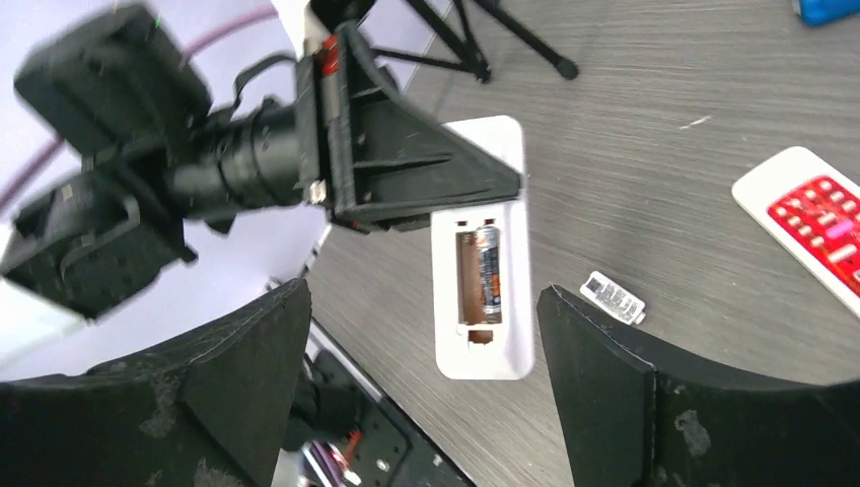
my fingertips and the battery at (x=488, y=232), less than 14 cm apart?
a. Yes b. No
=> a.
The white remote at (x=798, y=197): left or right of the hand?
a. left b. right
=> b.
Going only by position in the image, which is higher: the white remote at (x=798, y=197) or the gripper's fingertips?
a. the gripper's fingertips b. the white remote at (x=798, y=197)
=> b.
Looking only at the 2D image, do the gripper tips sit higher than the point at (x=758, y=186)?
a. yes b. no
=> b.
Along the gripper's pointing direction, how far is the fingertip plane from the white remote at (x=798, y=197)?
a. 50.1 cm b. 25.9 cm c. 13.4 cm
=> c.
